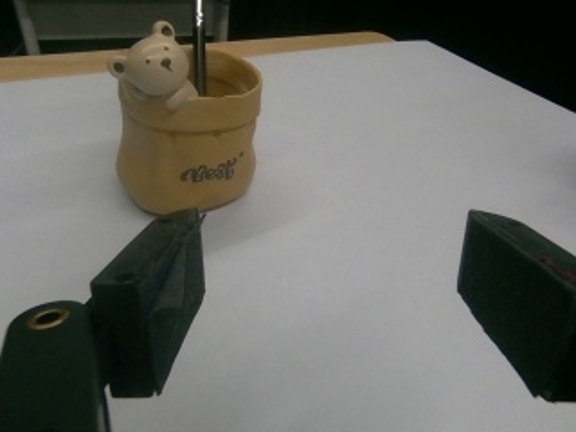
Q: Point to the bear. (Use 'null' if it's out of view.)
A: (153,69)
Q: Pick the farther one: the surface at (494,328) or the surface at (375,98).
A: the surface at (375,98)
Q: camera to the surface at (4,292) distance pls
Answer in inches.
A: approximately 7.2 in
